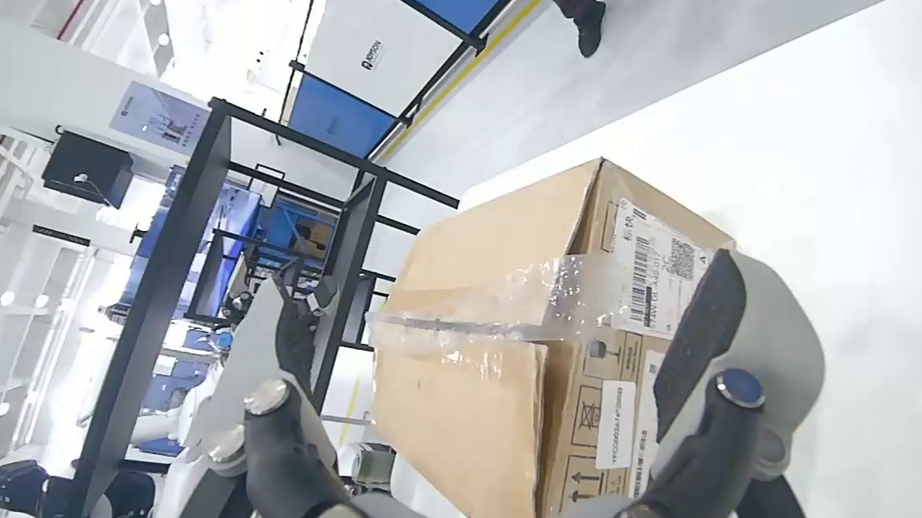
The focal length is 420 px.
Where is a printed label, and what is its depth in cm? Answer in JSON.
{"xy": [617, 396], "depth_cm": 23.3}
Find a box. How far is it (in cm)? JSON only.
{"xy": [525, 326], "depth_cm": 26.0}
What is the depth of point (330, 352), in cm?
83.5
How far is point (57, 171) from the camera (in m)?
3.039
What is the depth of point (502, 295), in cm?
29.6
